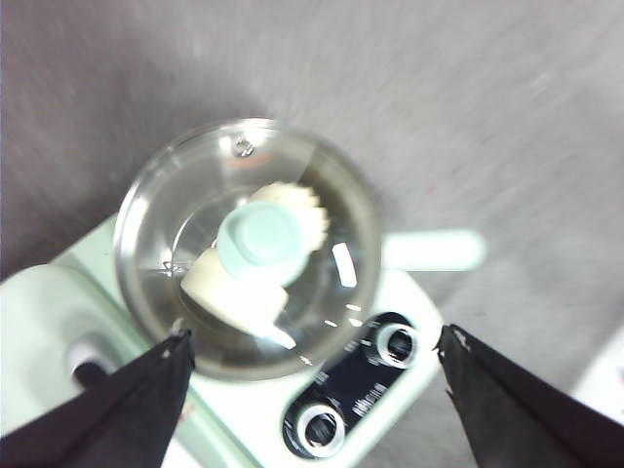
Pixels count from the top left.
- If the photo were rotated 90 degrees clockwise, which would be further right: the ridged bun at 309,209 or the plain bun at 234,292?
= the ridged bun
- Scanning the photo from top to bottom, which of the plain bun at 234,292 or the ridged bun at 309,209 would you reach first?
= the ridged bun
